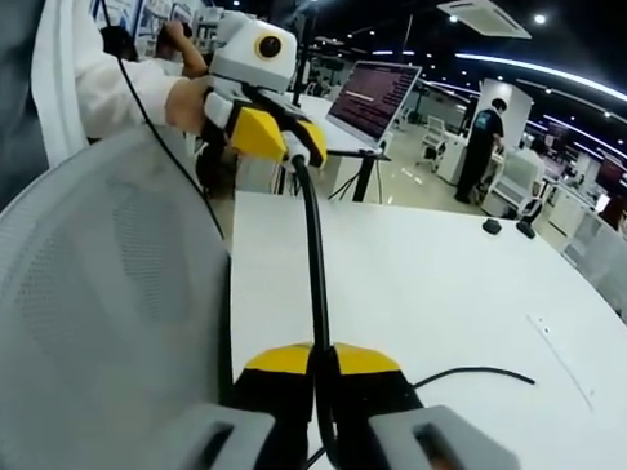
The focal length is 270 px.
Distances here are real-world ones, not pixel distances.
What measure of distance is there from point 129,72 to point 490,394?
64.6 centimetres

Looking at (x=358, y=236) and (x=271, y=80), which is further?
(x=358, y=236)

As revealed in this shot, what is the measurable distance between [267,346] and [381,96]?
2.127ft

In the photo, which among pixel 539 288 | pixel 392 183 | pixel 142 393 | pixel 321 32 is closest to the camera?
pixel 142 393

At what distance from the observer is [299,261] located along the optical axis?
46.6 cm

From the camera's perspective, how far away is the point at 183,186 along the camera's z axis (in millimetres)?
337

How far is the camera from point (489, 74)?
4149 millimetres

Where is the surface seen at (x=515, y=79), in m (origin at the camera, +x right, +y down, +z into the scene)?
(4.146, -3.196, 3.772)

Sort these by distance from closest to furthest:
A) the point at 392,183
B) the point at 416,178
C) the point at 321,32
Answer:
the point at 392,183
the point at 416,178
the point at 321,32

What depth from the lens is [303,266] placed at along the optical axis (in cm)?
45.8

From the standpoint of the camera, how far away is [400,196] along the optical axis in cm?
287.2

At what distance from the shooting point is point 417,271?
50.4 centimetres

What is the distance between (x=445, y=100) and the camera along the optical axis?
15.510ft

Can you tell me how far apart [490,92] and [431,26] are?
6.795 feet

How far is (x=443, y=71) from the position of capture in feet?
14.895

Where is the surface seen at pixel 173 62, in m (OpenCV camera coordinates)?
(-0.787, -0.935, 1.134)

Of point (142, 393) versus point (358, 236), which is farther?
point (358, 236)

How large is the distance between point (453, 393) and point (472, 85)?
20.783ft

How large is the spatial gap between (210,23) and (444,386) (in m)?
4.778

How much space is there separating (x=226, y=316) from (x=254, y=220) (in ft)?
0.753

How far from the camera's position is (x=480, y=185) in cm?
304.5

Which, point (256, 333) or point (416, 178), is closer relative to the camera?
point (256, 333)

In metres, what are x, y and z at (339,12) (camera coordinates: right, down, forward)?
(0.428, -4.041, 3.720)
